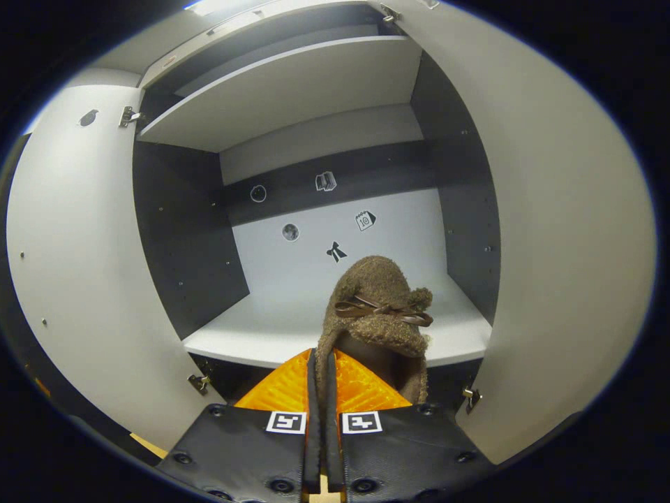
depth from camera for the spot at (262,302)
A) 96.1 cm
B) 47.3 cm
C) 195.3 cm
B
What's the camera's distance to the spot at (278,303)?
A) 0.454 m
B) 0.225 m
A
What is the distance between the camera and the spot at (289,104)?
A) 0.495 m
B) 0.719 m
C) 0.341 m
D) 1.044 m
C
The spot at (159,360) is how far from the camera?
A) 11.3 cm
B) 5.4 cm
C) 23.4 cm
C
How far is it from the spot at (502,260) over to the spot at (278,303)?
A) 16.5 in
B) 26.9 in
A
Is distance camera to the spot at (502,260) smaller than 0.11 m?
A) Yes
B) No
B
